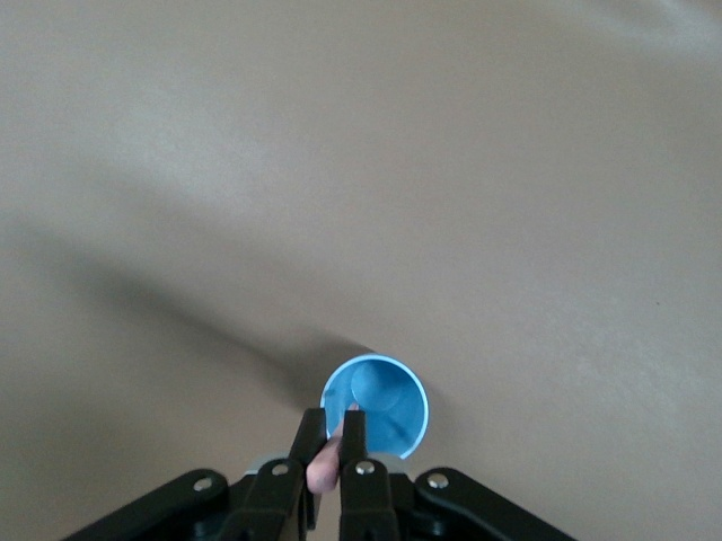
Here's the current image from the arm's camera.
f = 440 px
### If I'm looking through this camera, how far away is the spot at (x=596, y=303), in meters? Roughly is fine. Answer in a sentence.
The photo places the spot at (x=596, y=303) at a depth of 0.41 m.

### From the camera, how far is the spot at (x=439, y=304), in meters? Roughly is fine. Answer in a sentence.
The spot at (x=439, y=304) sits 0.41 m from the camera.

### Judging from the image, how far is the spot at (x=627, y=268) from the spot at (x=702, y=426), in meters? Roughly is fine. Answer in a sentence.
The segment joining the spot at (x=627, y=268) and the spot at (x=702, y=426) has a length of 0.16 m.

### Determine whether the spot at (x=357, y=271) is located at a distance greater than 0.2 m from the camera.
Yes

### When you look at this picture and think about how far things are from the camera, which would you say is nearer, the spot at (x=702, y=426) or the spot at (x=41, y=94)? Answer in a sentence.
Between the spot at (x=702, y=426) and the spot at (x=41, y=94), the one that comes first in depth is the spot at (x=702, y=426).

### Is the spot at (x=562, y=130) less than 0.77 m from the camera?
Yes

### The spot at (x=627, y=268) — depth, in meters? Roughly is fine. Answer in a sentence.
The spot at (x=627, y=268) lies at roughly 0.41 m from the camera.

